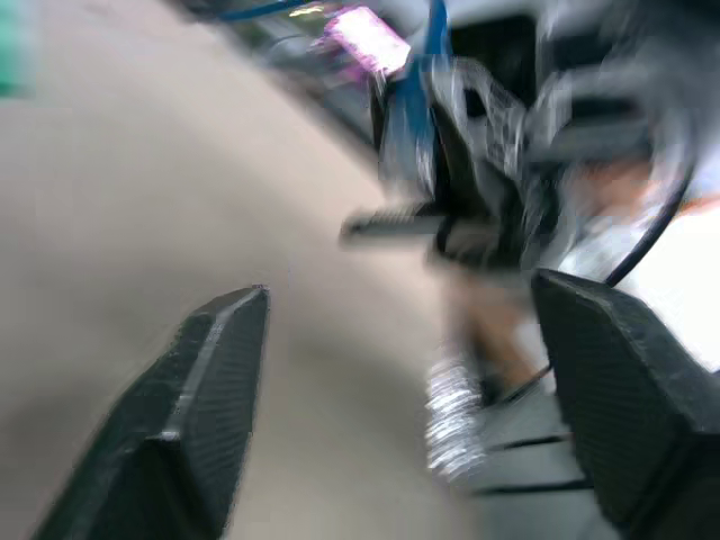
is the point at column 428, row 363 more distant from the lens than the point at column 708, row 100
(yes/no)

Yes

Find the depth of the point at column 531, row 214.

14.5 cm

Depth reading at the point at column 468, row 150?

12.4 cm

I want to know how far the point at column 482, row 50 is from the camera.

16.5 cm

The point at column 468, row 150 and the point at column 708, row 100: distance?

8.6 cm

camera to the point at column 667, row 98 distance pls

13.9 cm

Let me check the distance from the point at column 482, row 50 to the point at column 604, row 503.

15.3 cm

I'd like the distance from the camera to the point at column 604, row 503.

7.0 cm

